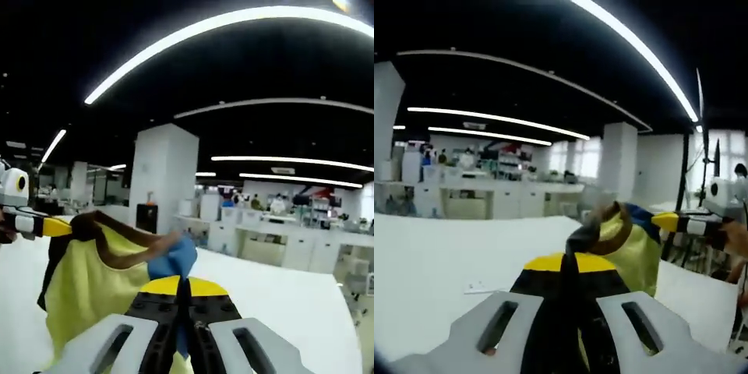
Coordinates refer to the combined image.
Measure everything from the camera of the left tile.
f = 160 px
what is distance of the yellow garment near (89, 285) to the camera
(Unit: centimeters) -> 14.5 centimeters
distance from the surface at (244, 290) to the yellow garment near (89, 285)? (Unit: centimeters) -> 60.0 centimeters
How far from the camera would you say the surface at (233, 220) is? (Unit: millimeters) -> 2329 millimeters
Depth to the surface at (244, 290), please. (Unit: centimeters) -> 53.5 centimeters
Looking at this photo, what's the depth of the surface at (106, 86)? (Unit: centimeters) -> 182.7 centimeters
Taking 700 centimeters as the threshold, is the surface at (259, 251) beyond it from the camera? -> No
